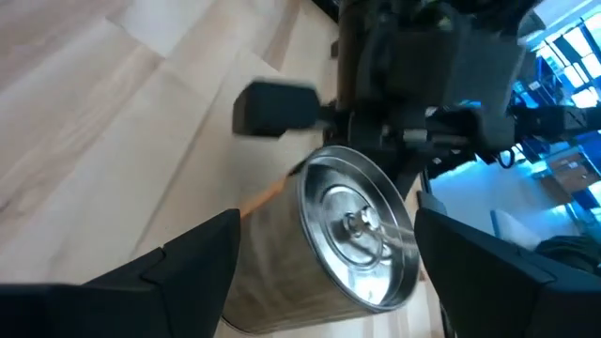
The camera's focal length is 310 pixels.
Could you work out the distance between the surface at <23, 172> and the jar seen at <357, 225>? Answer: approx. 169 millimeters
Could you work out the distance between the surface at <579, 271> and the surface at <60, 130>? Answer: approx. 231 millimeters
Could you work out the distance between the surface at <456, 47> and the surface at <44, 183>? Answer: approx. 217 millimeters
